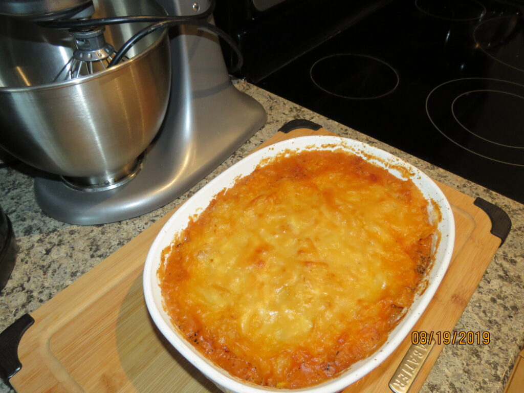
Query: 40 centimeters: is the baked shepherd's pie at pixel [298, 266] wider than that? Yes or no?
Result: No
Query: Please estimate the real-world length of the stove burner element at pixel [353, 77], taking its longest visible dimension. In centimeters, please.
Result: ~14.1 centimeters
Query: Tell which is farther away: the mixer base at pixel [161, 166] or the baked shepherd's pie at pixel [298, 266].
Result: The mixer base
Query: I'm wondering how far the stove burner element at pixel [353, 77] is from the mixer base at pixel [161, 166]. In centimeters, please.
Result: ~38.1 centimeters
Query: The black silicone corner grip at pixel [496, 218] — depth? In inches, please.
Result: ~26.0 inches
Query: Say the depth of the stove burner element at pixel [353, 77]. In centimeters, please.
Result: ~93.3 centimeters
